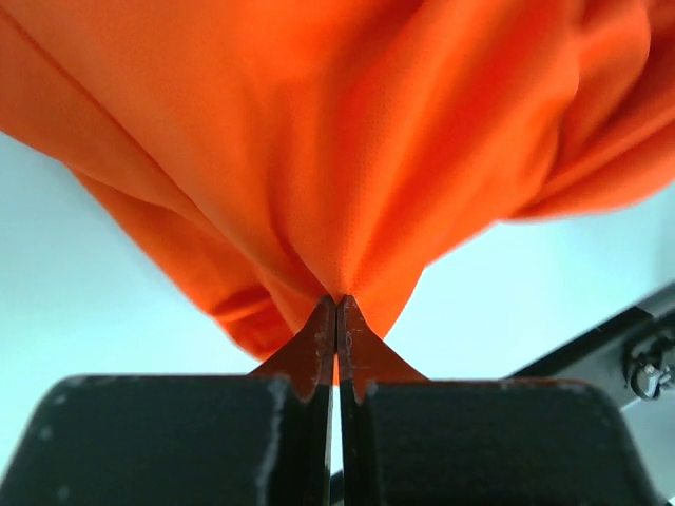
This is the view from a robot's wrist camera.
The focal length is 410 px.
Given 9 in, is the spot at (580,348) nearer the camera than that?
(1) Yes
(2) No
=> (2)
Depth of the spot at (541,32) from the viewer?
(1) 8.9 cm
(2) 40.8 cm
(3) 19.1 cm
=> (3)
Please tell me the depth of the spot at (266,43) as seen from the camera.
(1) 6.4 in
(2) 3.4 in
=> (1)
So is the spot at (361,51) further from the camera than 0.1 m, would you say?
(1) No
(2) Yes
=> (2)
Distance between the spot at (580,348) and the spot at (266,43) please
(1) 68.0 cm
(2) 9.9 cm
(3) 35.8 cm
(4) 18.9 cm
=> (3)
